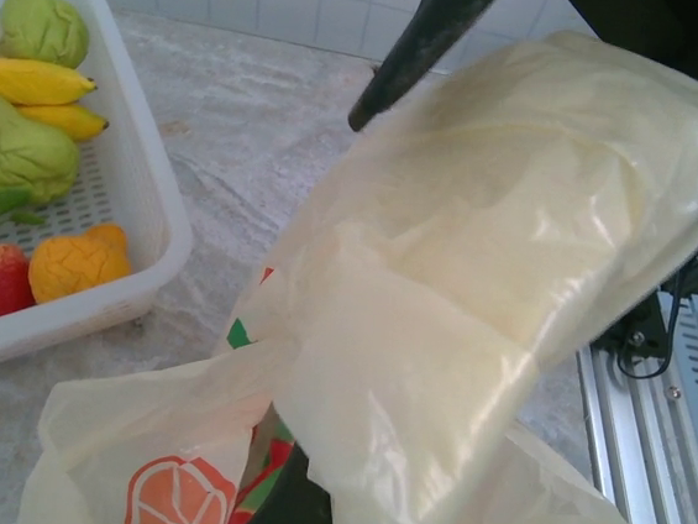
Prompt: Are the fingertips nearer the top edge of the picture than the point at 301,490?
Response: yes

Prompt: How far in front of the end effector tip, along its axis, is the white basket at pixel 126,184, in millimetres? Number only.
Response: 310

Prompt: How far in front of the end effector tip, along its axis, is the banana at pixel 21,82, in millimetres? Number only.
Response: 334

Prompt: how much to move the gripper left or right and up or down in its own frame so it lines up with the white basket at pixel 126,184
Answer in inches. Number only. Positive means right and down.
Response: (-6.8, 2.2)

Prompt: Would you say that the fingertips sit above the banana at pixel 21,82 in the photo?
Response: no

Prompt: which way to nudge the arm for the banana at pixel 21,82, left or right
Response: left

